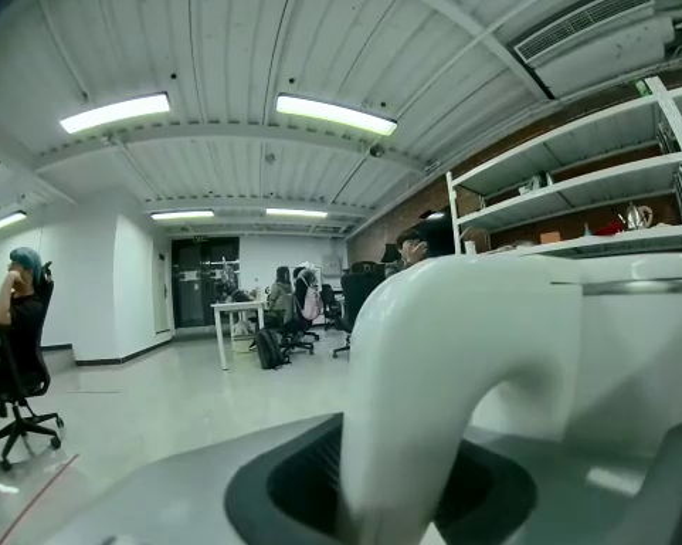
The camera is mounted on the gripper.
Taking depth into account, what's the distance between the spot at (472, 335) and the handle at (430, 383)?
0.024 m.

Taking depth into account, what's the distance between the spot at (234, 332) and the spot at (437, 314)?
3.626 m.

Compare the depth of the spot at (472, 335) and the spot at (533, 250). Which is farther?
The spot at (533, 250).

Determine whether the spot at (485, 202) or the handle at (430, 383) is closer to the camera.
The handle at (430, 383).

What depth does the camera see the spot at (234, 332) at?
3.148 m.

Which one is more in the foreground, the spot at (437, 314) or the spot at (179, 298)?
The spot at (437, 314).

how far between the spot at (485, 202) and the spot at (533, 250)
1.199 m.

